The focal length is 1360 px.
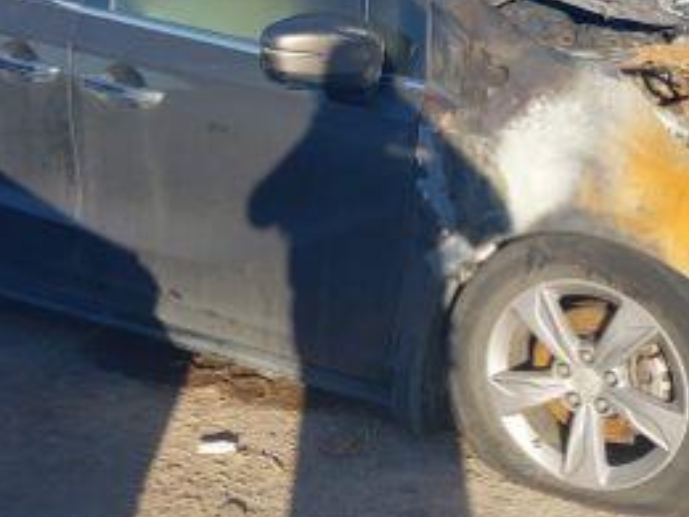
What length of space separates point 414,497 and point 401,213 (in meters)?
0.79

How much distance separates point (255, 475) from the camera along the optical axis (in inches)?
156

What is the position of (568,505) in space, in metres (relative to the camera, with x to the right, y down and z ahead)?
(0.62, 0.68, 3.80)

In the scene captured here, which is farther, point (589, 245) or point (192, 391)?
point (192, 391)

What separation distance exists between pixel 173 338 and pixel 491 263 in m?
1.14

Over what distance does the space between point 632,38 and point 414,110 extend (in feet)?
3.33

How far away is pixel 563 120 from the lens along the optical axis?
3597 millimetres

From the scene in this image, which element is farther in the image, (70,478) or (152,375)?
(152,375)

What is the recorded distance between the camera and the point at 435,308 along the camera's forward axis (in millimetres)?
3815

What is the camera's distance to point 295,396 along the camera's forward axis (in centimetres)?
452

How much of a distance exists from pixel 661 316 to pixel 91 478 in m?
1.68

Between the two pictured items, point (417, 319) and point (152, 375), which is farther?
point (152, 375)

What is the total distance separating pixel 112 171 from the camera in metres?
4.26

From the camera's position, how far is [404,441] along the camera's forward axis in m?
4.15

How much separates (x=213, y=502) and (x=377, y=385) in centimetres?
58

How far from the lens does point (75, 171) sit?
4.35 metres

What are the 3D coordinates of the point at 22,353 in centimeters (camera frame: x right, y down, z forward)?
(-115, 34, 486)

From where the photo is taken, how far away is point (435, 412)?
13.1 ft

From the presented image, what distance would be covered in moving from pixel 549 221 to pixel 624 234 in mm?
202

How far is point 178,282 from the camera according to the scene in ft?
13.8

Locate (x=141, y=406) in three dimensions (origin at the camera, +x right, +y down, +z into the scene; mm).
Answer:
(-655, 478, 4409)
